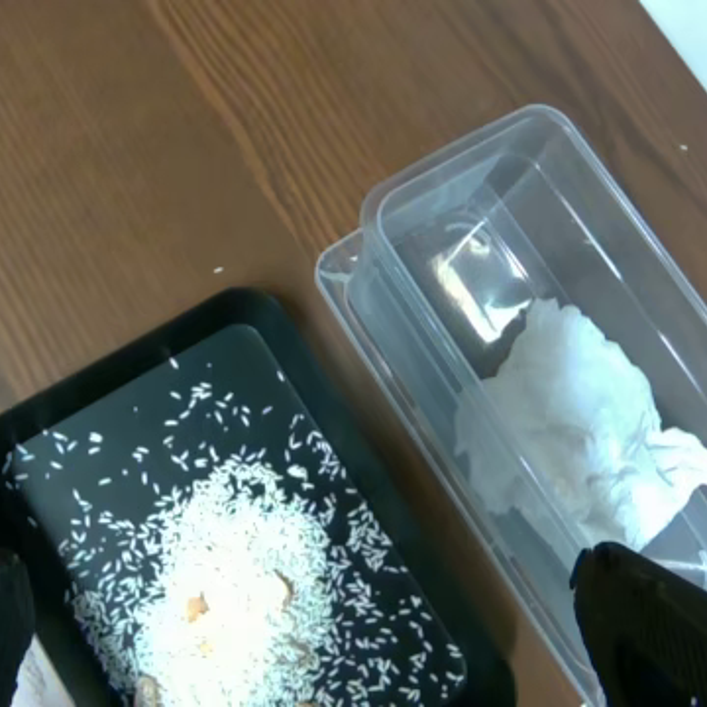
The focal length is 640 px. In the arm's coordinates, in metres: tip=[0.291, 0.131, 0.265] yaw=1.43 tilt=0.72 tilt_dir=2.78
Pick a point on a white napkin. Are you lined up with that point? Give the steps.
White napkin: pixel (623, 468)
Going straight down, the gripper lands at: (202, 528)
Error right in the image ≈ 0.237 m
Error up in the image ≈ 0.036 m
Image right, in the arm's axes = (cos(yaw), sin(yaw)) = (cos(1.43), sin(1.43)) = (0.140, 0.990)
Image up, in the arm's axes = (-sin(yaw), cos(yaw)) = (-0.990, 0.140)
Move = error right · image right + error up · image up = 0.237 · (0.140, 0.990) + 0.036 · (-0.990, 0.140) = (-0.002, 0.240) m
New position = tip + move = (0.291, 0.131) + (-0.002, 0.240) = (0.289, 0.371) m
Distance to move = √((-0.002)² + 0.240²) = 0.240 m
Lined up (within 0.02 m)? 0.240 ≥ 0.02, so no
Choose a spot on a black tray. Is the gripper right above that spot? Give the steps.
Black tray: pixel (0, 501)
Going straight down, the gripper lands at: (202, 528)
Error right in the image ≈ -0.106 m
Error up in the image ≈ 0.013 m
Image right, in the arm's axes = (cos(yaw), sin(yaw)) = (cos(1.43), sin(1.43)) = (0.140, 0.990)
Image up, in the arm's axes = (-sin(yaw), cos(yaw)) = (-0.990, 0.140)
Move = error right · image right + error up · image up = -0.106 · (0.140, 0.990) + 0.013 · (-0.990, 0.140) = (-0.028, -0.103) m
New position = tip + move = (0.291, 0.131) + (-0.028, -0.103) = (0.263, 0.028) m
Distance to move = √((-0.028)² + (-0.103)²) = 0.107 m
Lined up (within 0.02 m)? 0.107 ≥ 0.02, so no
